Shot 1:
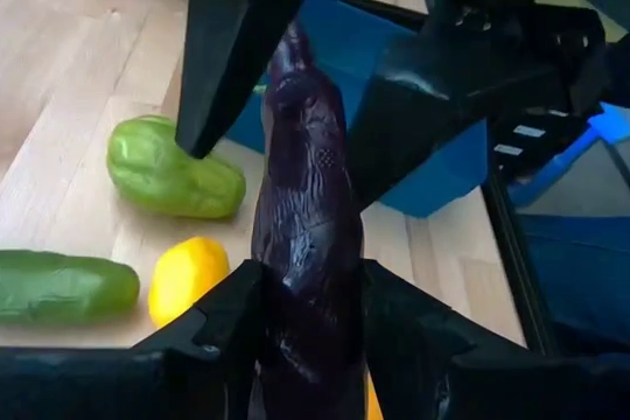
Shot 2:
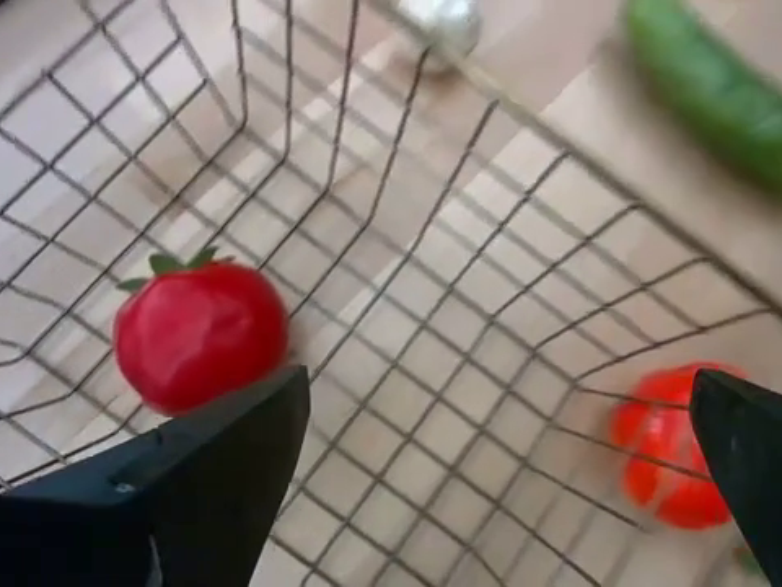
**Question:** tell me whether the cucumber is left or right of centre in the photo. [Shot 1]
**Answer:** Left

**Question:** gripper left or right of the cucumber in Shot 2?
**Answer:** Left

